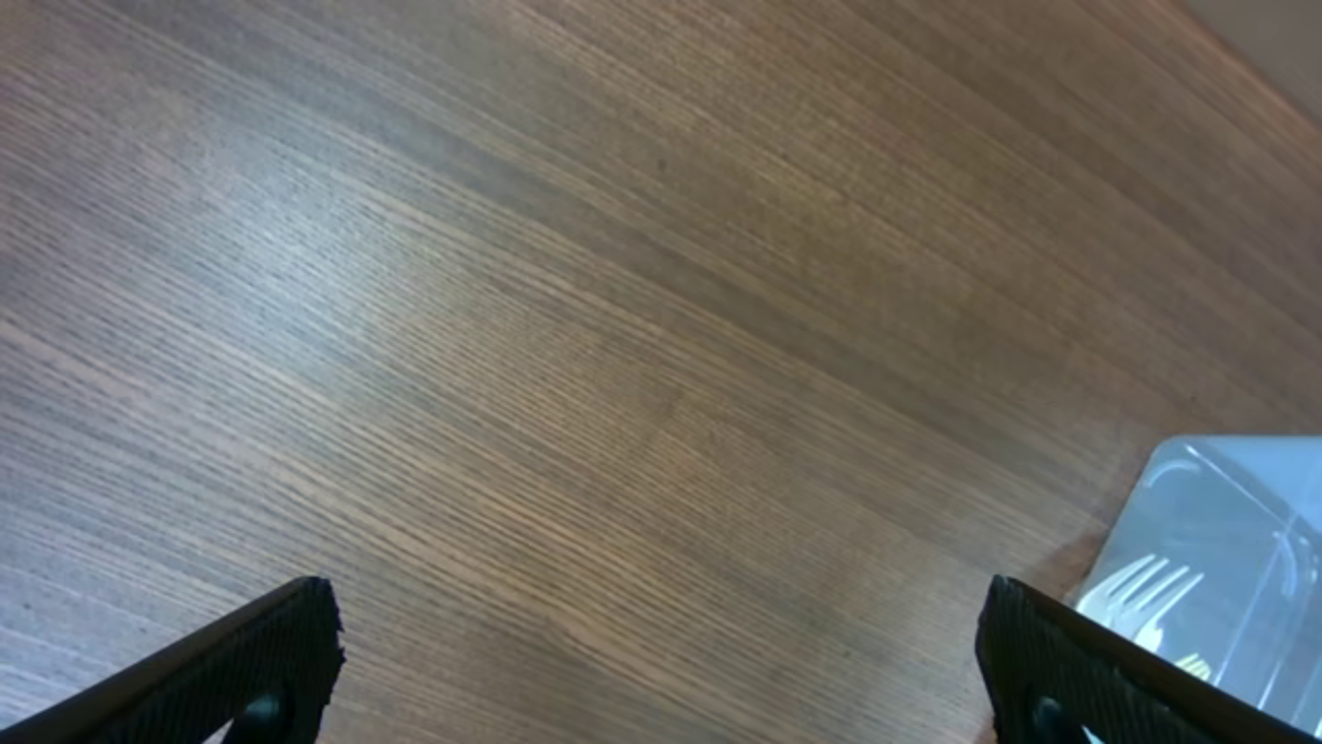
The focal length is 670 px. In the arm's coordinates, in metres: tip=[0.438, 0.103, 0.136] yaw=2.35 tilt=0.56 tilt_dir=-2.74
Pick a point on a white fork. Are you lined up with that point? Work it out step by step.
White fork: at (1118, 608)
Going straight down, the gripper lands at: (566, 494)
Gap right in the picture ≈ 0.241 m
Gap up in the picture ≈ -0.054 m
Picture right, in the arm's axes = (cos(yaw), sin(yaw)) = (cos(2.35), sin(2.35)) = (-0.703, 0.711)
Picture up, in the arm's axes = (-sin(yaw), cos(yaw)) = (-0.711, -0.703)
Move = gap right × picture right + gap up × picture up = 0.241 × (-0.703, 0.711) + (-0.054) × (-0.711, -0.703) = (-0.131, 0.209) m
Target = tip + move = (0.438, 0.103) + (-0.131, 0.209) = (0.307, 0.312) m
Length of the move = √((-0.131)² + 0.209²) = 0.247 m
Lined up (within 0.02 m)? 0.247 ≥ 0.02, so no
